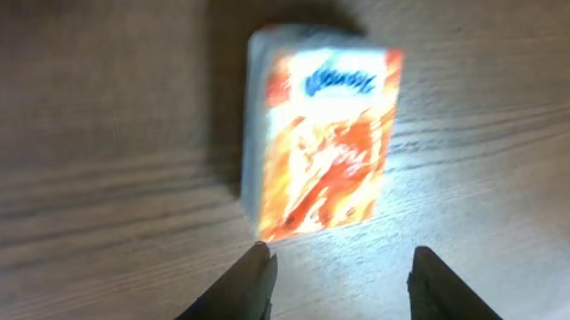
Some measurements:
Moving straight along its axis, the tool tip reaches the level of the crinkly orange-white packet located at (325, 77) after 48 millimetres.
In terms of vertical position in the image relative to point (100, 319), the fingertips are further up.
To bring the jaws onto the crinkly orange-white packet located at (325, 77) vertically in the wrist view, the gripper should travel 33 millimetres up.
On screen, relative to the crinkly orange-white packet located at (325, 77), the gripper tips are lower.
